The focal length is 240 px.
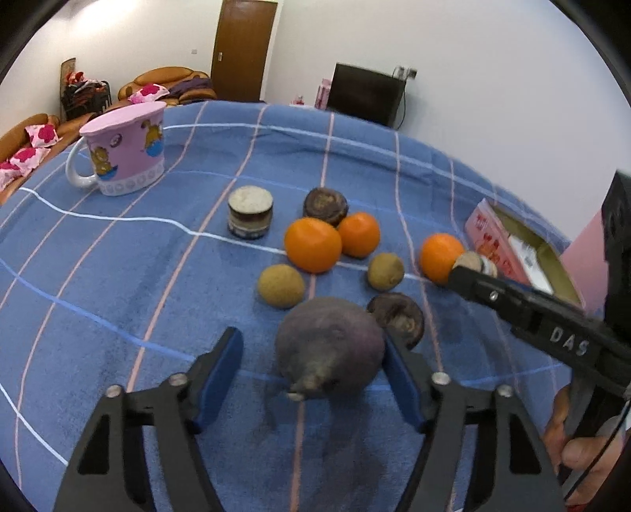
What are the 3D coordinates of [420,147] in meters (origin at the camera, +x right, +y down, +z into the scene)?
(0.155, -0.169, 0.277)

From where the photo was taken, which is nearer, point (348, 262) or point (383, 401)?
point (383, 401)

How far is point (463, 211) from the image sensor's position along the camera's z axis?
11.09 inches

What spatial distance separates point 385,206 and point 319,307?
192 mm

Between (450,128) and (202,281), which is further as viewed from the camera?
(450,128)

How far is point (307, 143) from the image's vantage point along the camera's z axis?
0.859 ft

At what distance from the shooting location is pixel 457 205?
11.04 inches

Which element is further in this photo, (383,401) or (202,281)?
(202,281)

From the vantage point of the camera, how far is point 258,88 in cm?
327.2

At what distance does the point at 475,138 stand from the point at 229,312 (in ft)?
4.639

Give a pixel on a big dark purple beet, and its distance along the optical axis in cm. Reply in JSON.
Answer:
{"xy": [329, 353], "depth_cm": 8.5}

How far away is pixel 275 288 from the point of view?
0.435 ft

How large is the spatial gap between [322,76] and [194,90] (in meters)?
1.616

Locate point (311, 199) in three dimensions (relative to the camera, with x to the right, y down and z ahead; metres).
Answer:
(0.003, -0.059, 0.199)

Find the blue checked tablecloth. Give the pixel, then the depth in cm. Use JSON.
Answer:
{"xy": [118, 256], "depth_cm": 13.5}

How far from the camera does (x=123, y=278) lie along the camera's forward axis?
126 mm

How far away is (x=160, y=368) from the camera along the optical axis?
0.330ft

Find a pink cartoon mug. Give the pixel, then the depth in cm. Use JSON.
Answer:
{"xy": [126, 158], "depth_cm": 16.5}

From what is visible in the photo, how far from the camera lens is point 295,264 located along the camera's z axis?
161 millimetres

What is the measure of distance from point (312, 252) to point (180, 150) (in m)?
0.240
